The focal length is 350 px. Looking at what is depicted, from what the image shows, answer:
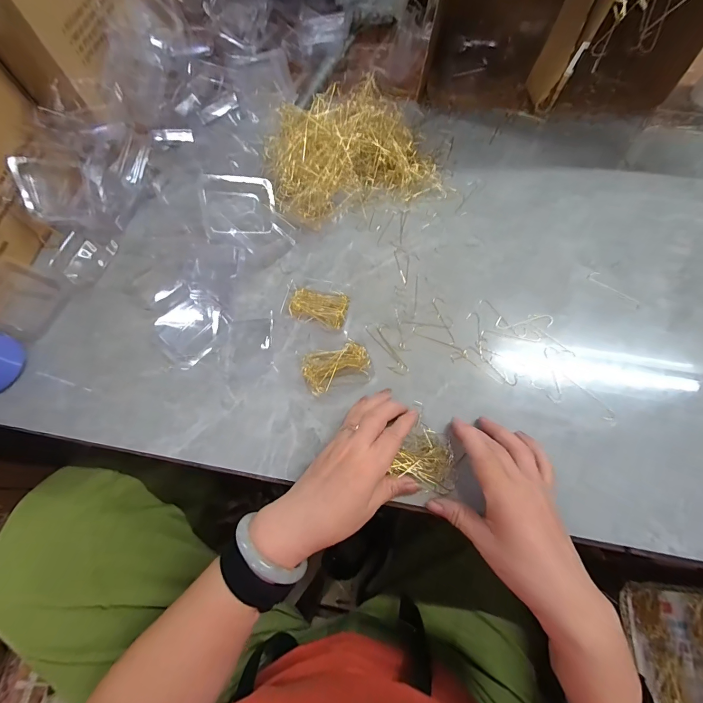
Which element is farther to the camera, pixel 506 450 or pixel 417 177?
pixel 417 177

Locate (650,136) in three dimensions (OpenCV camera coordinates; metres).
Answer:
(0.440, -0.317, 0.516)

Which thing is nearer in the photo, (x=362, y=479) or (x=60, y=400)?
(x=362, y=479)

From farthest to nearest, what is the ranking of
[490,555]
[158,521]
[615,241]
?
[615,241] → [158,521] → [490,555]

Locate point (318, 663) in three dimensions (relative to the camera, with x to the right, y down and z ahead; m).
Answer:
(-0.030, 0.285, 0.319)

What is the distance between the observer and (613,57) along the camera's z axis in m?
0.565

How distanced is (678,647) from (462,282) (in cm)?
67.8

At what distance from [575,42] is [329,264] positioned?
44.1cm

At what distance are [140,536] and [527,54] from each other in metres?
0.948

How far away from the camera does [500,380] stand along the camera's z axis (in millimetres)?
373

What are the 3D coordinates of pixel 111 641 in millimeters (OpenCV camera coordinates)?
(-225, 272, 329)

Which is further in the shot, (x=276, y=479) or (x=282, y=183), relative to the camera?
(x=282, y=183)

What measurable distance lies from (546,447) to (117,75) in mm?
714

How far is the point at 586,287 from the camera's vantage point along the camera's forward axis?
1.369ft

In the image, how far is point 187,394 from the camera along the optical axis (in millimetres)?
389

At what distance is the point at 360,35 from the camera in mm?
660

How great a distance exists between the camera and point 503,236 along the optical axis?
452 mm

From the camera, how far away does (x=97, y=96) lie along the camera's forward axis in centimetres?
45.9

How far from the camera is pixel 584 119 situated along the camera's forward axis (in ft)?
1.779

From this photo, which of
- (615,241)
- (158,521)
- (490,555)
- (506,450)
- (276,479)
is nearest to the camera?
(490,555)

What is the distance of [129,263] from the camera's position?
467mm

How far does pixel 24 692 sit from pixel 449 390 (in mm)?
740

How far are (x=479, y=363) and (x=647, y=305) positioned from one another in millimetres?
214
